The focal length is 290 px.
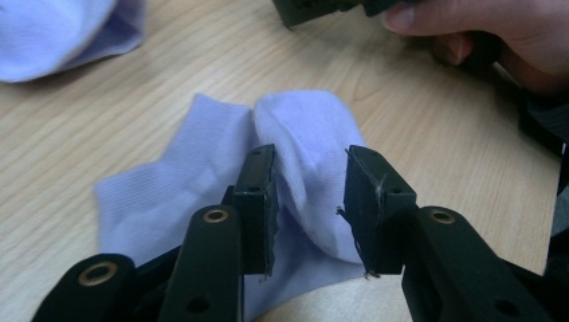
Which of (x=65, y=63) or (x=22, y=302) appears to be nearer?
(x=22, y=302)

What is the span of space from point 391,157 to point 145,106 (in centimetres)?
12.7

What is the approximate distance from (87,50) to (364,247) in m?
0.149

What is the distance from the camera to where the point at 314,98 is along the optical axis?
0.117 meters

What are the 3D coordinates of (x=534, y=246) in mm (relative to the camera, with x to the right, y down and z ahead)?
(128, 44, 147)

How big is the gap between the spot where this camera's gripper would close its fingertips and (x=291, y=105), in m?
0.029

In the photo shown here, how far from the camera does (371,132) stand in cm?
15.9

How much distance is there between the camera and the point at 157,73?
0.489 ft

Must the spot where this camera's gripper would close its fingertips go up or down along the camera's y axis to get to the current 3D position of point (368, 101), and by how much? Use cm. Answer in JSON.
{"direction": "up", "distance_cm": 4.1}

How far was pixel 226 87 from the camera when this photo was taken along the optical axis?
153 mm

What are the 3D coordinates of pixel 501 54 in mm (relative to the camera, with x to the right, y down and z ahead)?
(140, -68, 184)

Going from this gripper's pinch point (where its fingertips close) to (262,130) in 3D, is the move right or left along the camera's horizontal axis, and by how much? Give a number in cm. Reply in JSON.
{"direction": "left", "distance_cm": 1.9}

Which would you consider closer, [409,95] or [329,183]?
[329,183]

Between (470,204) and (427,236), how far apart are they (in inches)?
4.42

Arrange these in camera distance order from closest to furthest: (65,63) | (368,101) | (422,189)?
(65,63), (422,189), (368,101)

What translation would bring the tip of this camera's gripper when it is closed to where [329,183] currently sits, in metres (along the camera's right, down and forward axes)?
(0.005, 0.001, -0.011)

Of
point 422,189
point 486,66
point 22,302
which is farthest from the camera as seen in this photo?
point 486,66

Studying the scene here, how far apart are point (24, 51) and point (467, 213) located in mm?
219

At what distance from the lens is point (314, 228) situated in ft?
0.316

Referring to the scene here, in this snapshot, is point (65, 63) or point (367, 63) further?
point (367, 63)

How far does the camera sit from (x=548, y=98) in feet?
0.587

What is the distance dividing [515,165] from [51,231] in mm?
233

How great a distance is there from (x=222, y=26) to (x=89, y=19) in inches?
2.76

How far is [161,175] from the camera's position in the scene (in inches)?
4.78

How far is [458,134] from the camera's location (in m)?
0.172

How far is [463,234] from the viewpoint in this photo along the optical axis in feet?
0.201

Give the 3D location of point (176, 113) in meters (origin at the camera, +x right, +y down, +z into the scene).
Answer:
(-0.052, -0.023, 0.140)
